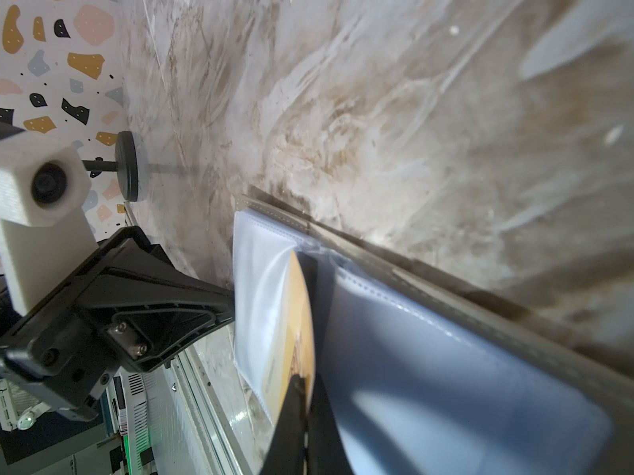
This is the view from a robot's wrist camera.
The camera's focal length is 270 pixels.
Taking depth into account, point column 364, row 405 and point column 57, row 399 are 16 centimetres apart.
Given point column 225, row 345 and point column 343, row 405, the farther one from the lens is point column 225, row 345.
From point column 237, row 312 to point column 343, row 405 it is 8 centimetres.
